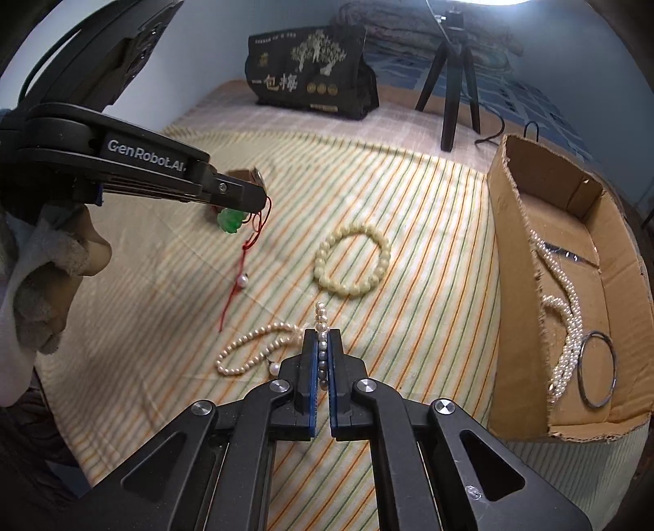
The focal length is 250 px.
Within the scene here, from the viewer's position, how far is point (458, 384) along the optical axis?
131 mm

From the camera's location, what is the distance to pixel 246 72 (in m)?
0.341

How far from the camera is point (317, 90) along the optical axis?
302 millimetres

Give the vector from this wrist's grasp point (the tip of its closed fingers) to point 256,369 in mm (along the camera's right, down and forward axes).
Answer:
(-43, 27, 23)

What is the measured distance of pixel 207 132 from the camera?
1.109 feet

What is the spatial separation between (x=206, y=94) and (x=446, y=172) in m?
0.591

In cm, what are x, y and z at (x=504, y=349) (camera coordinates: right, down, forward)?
(11.8, 5.0, 12.5)

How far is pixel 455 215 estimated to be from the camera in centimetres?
20.0

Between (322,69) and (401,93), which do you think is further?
(401,93)

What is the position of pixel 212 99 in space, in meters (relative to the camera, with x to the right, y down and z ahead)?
(-0.262, -0.415, 0.457)

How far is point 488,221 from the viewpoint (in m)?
0.193

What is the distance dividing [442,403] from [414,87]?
0.617 meters

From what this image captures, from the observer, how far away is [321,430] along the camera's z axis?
128 millimetres

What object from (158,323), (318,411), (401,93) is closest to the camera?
(318,411)

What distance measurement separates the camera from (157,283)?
0.196 meters

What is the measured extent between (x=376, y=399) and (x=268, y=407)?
3.4 cm

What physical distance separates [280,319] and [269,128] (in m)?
0.290

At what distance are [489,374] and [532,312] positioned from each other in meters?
0.058

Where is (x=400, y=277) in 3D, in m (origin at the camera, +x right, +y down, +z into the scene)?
(0.057, 0.004, 0.174)

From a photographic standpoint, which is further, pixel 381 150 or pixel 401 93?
pixel 401 93

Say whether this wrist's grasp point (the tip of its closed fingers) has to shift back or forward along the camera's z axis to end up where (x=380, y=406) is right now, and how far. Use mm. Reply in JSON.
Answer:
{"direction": "back", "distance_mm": 61}

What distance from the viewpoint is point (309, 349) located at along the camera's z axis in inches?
4.05

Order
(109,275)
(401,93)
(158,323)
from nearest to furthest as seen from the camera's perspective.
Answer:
1. (158,323)
2. (109,275)
3. (401,93)

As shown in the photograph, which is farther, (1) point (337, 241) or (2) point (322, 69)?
(2) point (322, 69)

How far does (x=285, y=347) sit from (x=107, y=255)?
121 mm

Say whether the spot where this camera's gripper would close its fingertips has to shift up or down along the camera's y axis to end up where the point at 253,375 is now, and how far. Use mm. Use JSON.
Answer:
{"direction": "down", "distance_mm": 31}

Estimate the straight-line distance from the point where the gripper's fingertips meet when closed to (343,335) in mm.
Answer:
32
